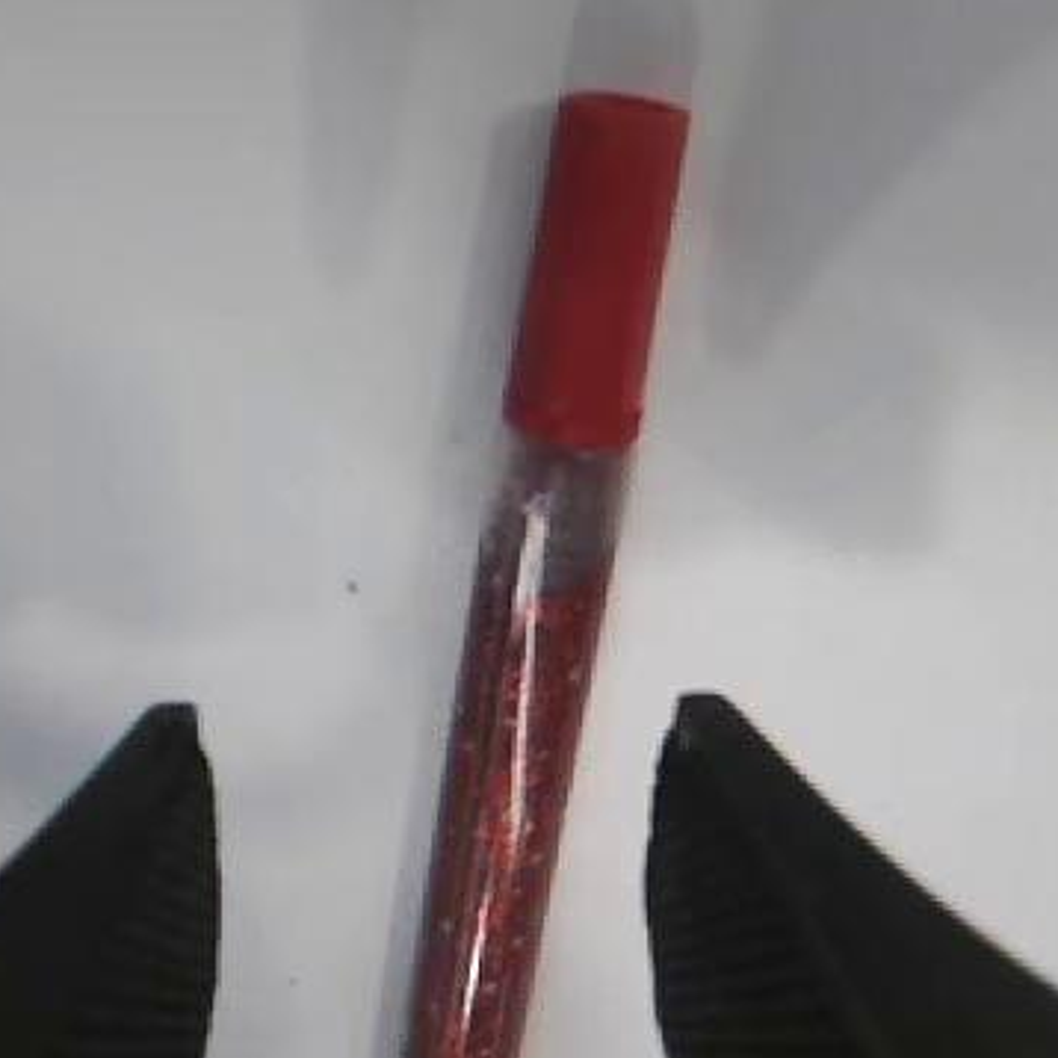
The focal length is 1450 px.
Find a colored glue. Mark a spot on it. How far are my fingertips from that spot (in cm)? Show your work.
Where the fingertips would meet: pixel (424, 739), depth ≈ 12.1 cm
Colored glue: pixel (554, 666), depth ≈ 15.2 cm
Forward = object depth − fingertip depth = 15.2 − 12.1 = 3.1 cm
Right of the fingertips ≈ 1.3 cm
Down from the fingertips ≈ -0.1 cm
Total distance = √(forward² + right² + down²) = √(3.1² + 1.3² + (-0.1)²) = 3.4 cm
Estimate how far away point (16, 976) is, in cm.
7.8
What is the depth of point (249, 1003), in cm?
19.0
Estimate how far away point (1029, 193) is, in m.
0.135
